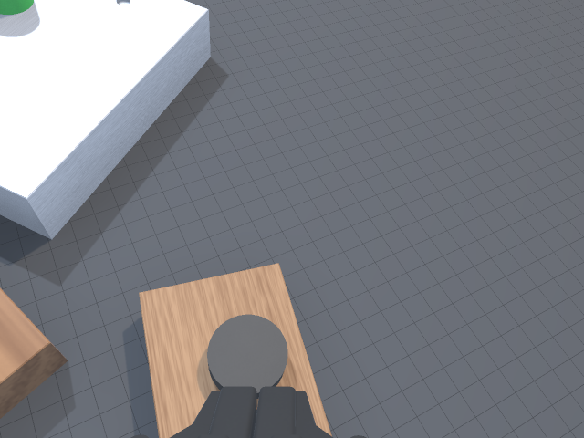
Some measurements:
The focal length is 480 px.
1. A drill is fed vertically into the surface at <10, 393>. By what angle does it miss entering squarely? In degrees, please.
90
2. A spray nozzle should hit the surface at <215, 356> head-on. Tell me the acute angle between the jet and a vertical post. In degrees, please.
0
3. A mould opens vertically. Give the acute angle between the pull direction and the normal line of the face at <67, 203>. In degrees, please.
90
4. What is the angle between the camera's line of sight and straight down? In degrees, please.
33
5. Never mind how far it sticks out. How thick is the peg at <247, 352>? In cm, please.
3.6
